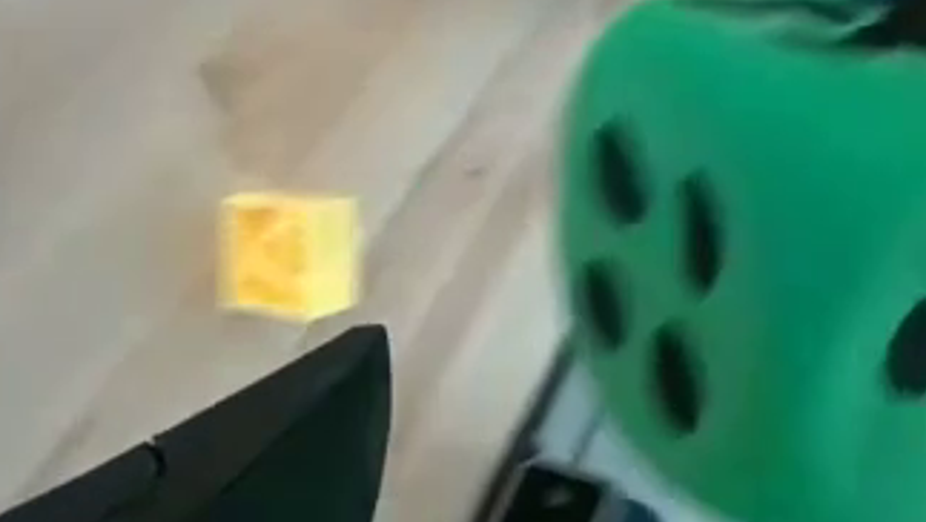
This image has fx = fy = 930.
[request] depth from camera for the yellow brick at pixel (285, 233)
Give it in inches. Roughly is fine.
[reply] 10
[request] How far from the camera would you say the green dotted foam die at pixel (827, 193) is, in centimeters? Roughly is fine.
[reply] 12
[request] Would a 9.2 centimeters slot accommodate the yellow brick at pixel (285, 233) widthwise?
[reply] Yes
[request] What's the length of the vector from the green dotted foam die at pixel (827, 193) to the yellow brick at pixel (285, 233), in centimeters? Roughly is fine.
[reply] 18
